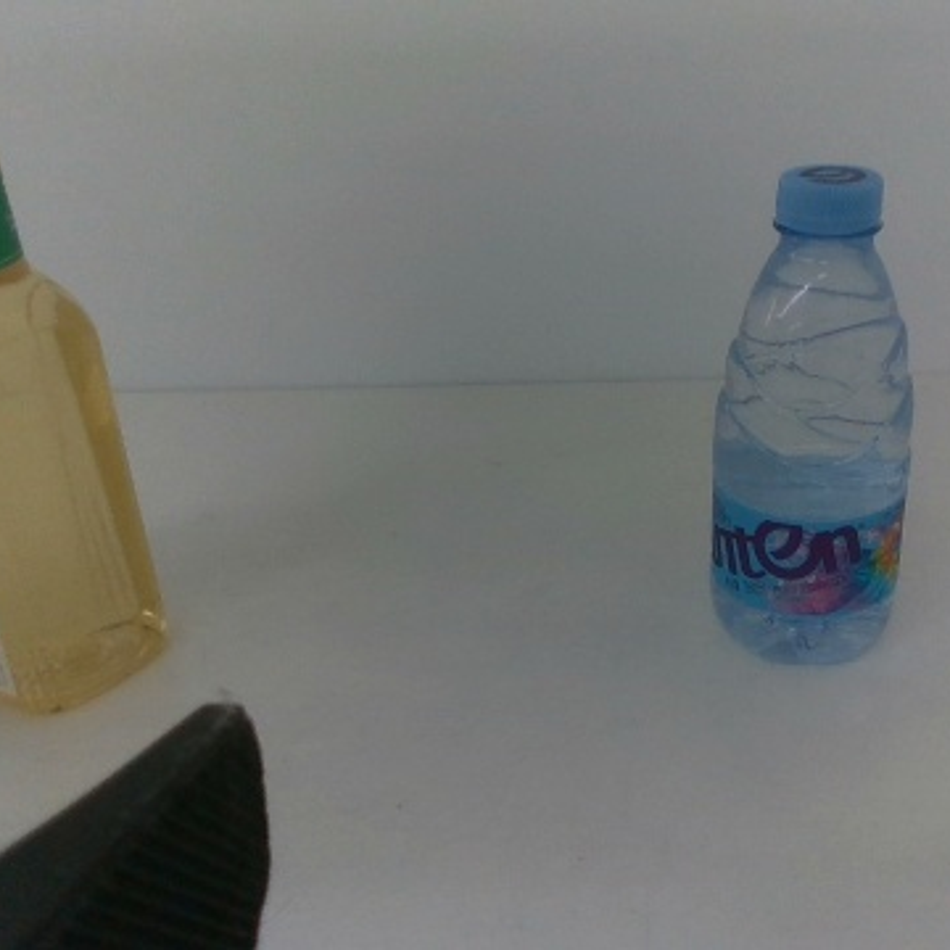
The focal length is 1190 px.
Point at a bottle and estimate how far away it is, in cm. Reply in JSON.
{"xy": [814, 399], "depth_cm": 36.5}
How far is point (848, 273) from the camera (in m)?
0.354
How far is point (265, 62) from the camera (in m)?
0.561
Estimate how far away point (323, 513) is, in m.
0.518
